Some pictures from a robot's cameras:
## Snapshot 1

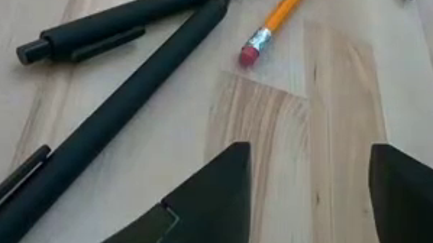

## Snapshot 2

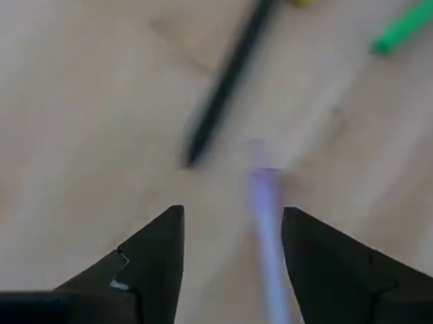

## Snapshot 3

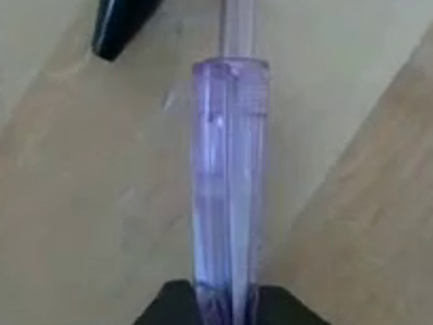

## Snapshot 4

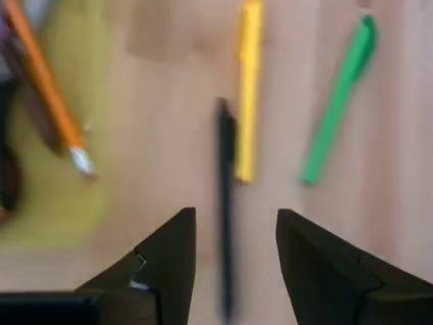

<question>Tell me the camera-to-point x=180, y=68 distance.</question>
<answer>8.9 in</answer>
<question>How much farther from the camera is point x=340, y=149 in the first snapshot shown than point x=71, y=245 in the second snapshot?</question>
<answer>2.0 in</answer>
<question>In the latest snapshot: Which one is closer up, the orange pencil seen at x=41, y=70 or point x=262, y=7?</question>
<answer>the orange pencil seen at x=41, y=70</answer>
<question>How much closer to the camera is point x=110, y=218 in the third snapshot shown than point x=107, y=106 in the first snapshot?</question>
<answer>2.6 in</answer>
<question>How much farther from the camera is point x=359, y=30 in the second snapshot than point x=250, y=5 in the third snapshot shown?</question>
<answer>2.9 in</answer>
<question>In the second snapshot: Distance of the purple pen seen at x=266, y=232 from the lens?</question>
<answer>6.2 in</answer>
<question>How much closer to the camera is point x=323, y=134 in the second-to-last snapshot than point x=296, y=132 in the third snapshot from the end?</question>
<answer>2.7 in</answer>
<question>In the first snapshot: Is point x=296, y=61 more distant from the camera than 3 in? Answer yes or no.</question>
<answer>yes</answer>
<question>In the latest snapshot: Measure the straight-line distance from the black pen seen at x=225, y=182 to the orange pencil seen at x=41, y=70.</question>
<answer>5.2 in</answer>
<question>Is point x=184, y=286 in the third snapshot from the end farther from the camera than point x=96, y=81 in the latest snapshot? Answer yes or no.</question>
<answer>no</answer>
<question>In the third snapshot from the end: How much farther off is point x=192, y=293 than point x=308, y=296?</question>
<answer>2.7 in</answer>
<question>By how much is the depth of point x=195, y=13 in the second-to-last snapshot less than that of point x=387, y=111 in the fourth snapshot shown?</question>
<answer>6.6 in</answer>
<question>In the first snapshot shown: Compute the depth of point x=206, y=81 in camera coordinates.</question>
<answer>7.2 in</answer>
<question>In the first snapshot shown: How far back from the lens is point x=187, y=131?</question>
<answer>6.7 in</answer>
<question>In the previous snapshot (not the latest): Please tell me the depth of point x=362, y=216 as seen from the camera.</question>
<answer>3.7 in</answer>
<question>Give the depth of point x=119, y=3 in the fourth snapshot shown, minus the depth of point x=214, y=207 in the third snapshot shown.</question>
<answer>5.4 in</answer>
